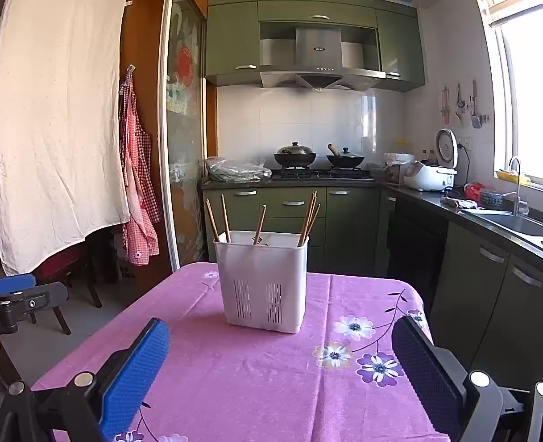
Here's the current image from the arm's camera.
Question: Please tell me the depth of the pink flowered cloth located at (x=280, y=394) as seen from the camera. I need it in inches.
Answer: Around 12.1 inches.

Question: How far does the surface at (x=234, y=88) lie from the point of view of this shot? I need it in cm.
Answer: Around 224.8 centimetres.

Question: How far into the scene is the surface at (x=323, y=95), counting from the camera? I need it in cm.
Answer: Around 224.1 centimetres.

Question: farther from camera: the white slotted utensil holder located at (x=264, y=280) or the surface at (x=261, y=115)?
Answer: The surface at (x=261, y=115).

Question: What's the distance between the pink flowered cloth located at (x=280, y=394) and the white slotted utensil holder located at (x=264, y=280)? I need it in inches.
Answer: Around 6.8 inches.

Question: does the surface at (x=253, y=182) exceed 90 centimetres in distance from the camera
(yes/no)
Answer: Yes.

